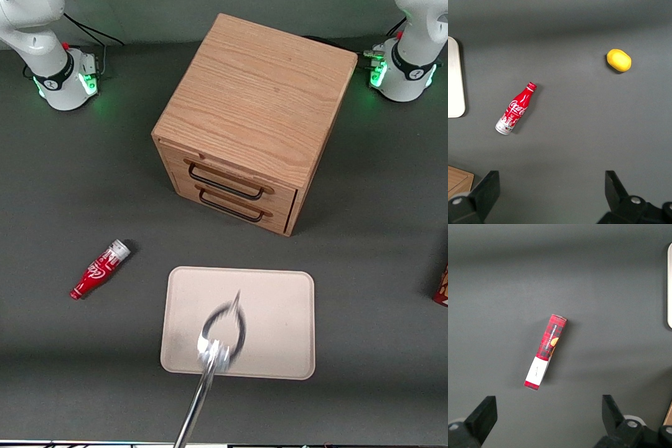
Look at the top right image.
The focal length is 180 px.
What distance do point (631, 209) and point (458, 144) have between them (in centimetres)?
69.4

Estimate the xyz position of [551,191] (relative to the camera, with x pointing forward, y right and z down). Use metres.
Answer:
(0.654, -0.031, 0.289)

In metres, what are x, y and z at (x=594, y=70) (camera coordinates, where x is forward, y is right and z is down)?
(0.596, 0.114, -0.137)

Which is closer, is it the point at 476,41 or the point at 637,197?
the point at 637,197

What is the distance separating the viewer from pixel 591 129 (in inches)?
24.44

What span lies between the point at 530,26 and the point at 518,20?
0.144 feet

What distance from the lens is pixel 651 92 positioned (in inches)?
23.56

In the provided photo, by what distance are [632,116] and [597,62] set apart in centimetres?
21.6

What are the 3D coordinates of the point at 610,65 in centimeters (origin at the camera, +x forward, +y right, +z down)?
(59.2, 16.7, -15.4)

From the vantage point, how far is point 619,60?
548 mm

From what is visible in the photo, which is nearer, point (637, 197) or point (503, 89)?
point (637, 197)

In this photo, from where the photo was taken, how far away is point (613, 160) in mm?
631

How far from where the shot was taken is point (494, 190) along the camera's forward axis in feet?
0.430

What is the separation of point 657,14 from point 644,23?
0.050 m

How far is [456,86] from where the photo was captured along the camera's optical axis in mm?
616

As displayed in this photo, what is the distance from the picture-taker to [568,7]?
0.575 metres

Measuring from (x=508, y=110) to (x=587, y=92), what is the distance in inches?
10.43

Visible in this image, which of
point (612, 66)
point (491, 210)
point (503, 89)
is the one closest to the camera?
point (612, 66)

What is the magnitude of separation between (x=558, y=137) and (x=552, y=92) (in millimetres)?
155

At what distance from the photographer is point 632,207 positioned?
88mm

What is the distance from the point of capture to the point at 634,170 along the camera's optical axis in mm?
633

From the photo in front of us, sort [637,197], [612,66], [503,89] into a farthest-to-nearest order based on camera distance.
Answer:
[503,89] → [612,66] → [637,197]

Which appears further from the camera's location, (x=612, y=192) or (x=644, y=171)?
(x=644, y=171)
